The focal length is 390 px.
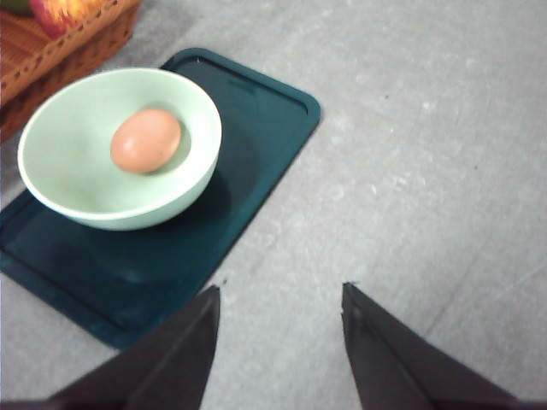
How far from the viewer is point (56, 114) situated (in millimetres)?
285

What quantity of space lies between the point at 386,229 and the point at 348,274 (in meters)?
0.051

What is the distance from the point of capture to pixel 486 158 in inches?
13.74

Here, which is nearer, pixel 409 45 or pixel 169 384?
pixel 169 384

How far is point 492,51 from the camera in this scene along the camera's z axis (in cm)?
42.4

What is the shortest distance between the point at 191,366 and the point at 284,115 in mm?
294

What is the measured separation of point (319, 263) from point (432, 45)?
11.41 inches

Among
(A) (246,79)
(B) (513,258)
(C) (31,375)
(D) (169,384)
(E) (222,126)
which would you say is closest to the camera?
(D) (169,384)

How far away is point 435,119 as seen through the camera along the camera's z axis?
14.58 inches

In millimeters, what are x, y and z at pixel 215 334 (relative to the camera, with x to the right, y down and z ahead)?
(-19, 39, 115)

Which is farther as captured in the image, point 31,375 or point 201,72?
point 201,72

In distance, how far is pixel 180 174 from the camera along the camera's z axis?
0.315 metres

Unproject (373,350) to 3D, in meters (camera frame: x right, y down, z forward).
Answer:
(0.022, 0.035, 0.094)

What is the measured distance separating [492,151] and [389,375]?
32.9 cm

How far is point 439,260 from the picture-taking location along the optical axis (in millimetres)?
297

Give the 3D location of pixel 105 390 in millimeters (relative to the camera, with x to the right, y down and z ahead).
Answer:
(-31, 33, 69)

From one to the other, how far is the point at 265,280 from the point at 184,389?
197mm

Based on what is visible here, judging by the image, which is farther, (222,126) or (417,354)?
(222,126)

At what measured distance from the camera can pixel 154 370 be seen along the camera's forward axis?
76 mm

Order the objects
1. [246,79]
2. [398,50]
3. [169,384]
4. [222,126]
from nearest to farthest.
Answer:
1. [169,384]
2. [222,126]
3. [246,79]
4. [398,50]

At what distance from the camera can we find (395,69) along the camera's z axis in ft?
1.325

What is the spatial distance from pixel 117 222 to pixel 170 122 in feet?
0.316

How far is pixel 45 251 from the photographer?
0.935 feet
